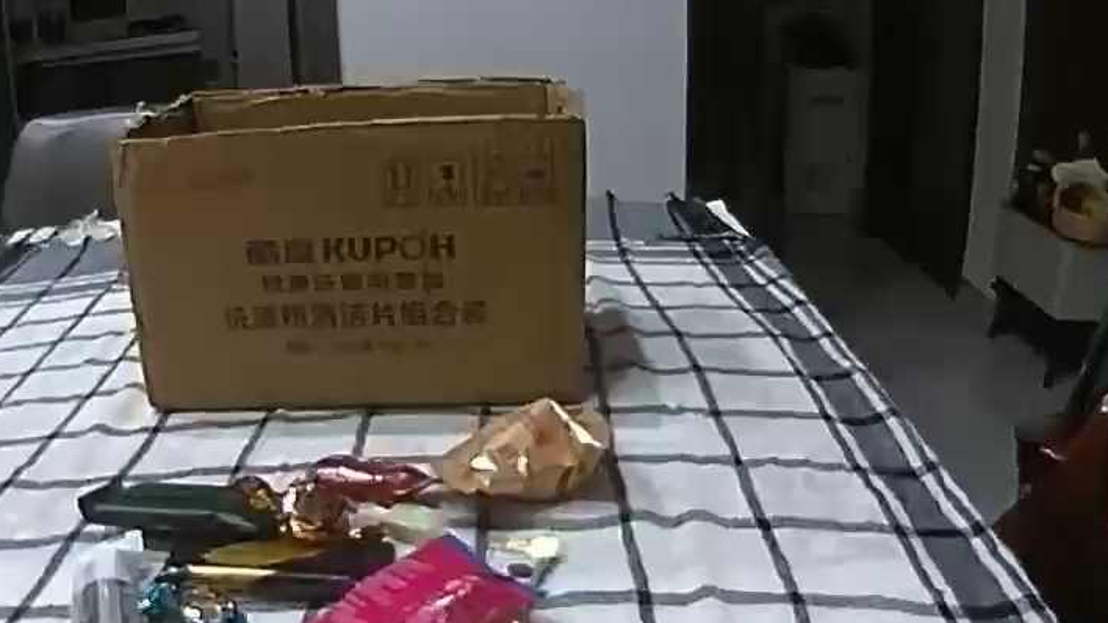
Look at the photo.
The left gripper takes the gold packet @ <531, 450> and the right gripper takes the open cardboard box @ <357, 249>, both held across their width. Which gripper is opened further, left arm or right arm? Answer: Right arm.
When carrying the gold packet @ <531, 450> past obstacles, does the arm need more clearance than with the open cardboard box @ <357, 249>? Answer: No.
